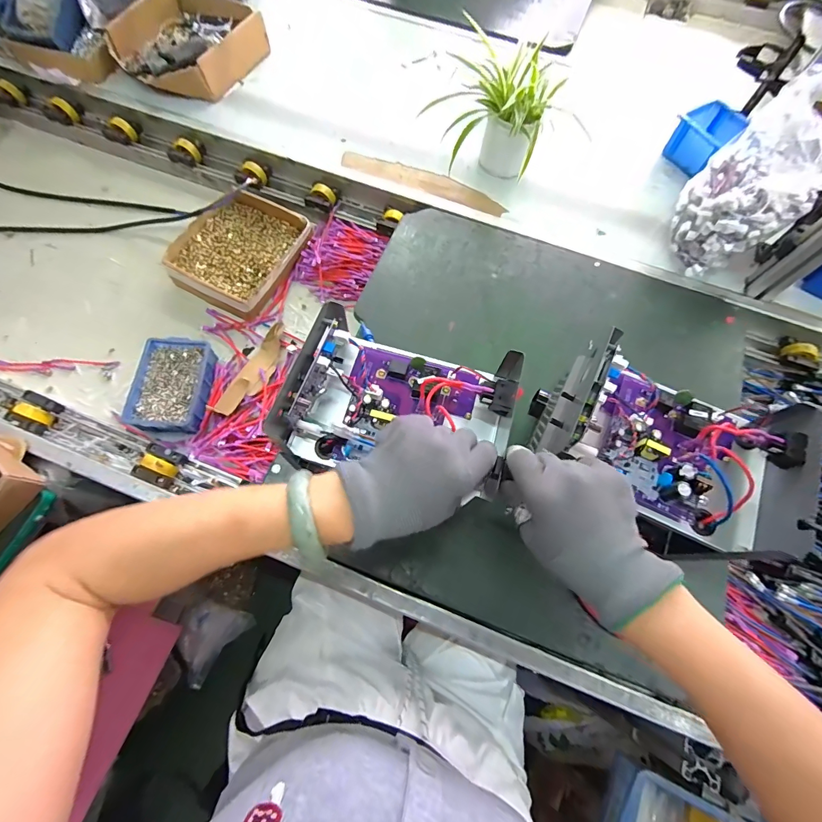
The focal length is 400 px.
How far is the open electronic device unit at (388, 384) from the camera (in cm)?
39.7
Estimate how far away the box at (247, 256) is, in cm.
72.9
